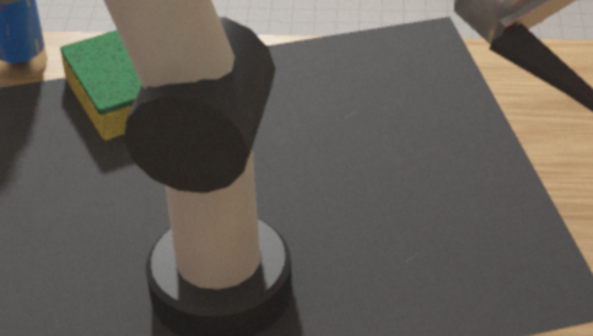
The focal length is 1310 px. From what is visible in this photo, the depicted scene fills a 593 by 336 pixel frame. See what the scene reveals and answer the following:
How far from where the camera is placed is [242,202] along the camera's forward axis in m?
0.826

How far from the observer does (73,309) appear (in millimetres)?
903

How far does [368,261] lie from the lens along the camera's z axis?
0.927m

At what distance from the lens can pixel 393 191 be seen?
3.218ft

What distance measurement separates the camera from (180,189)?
0.792m

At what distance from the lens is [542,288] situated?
0.902 m

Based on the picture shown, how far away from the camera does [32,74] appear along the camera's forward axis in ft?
3.620

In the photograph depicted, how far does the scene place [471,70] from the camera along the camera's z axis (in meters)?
1.090

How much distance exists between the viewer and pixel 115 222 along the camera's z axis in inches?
38.05
